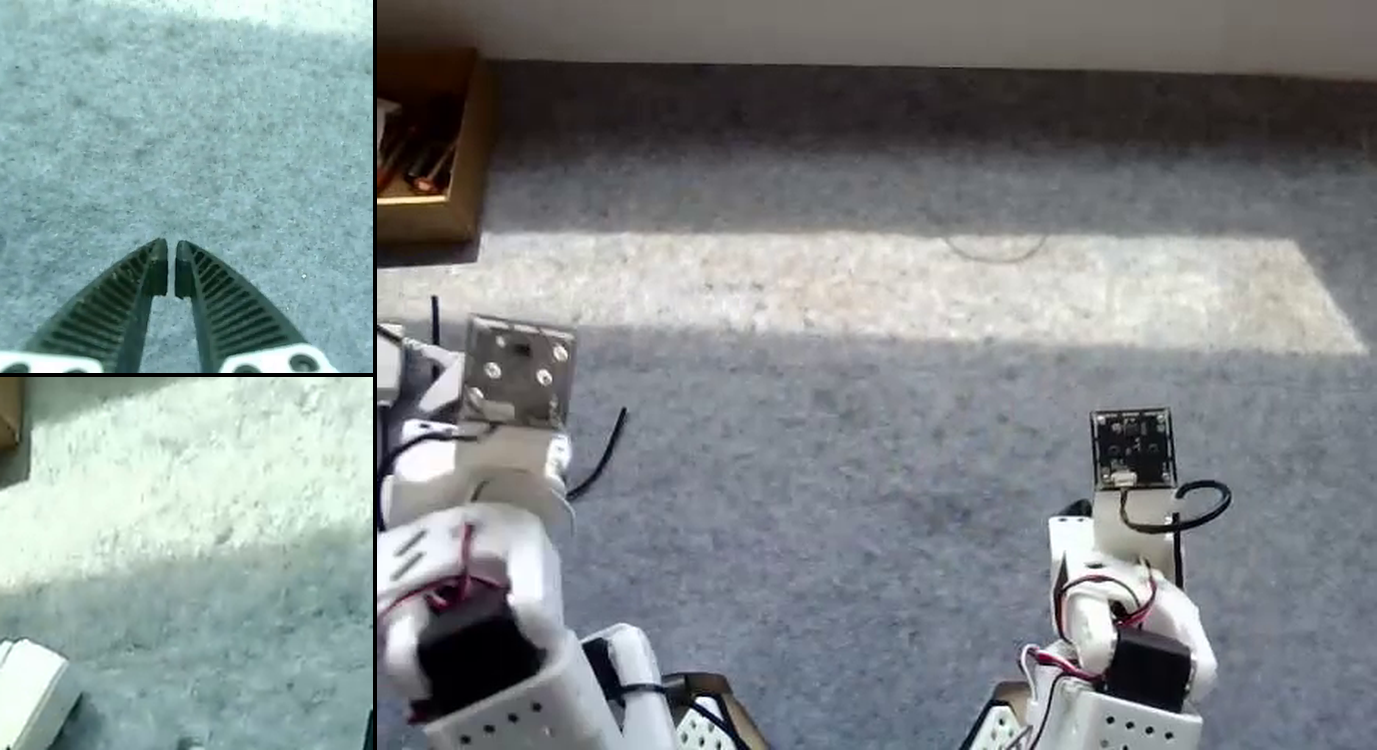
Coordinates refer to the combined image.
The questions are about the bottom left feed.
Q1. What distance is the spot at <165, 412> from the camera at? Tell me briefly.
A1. Somewhere near 0.343m.

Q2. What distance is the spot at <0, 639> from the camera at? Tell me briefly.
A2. Somewhere near 0.323m.

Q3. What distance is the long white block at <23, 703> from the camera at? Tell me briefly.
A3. Somewhere near 0.276m.

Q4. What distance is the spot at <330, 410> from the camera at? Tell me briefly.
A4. Somewhere near 0.314m.

